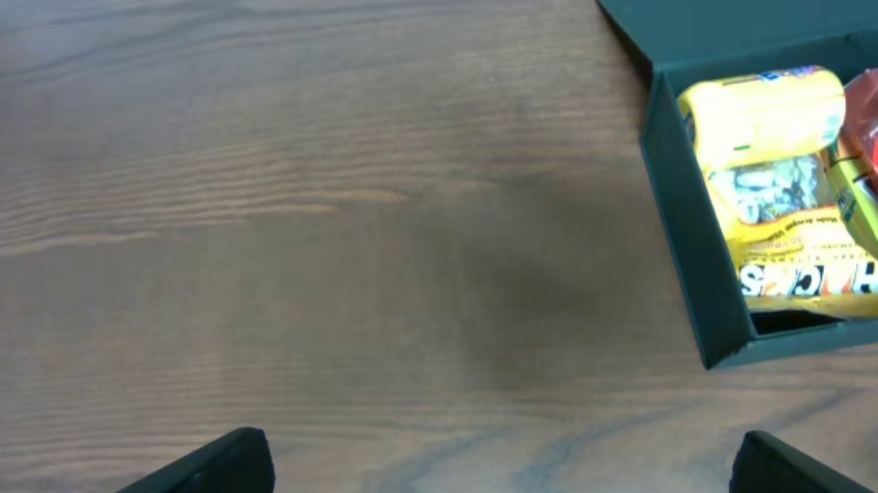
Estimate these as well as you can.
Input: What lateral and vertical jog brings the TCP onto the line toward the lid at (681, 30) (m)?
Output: right 0.127 m, up 0.075 m
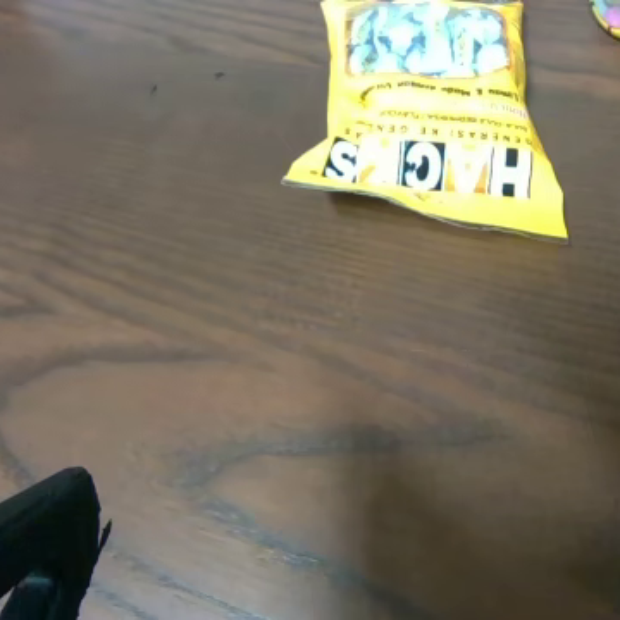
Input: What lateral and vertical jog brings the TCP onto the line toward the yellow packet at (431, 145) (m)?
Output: right 0.028 m, up 0.037 m
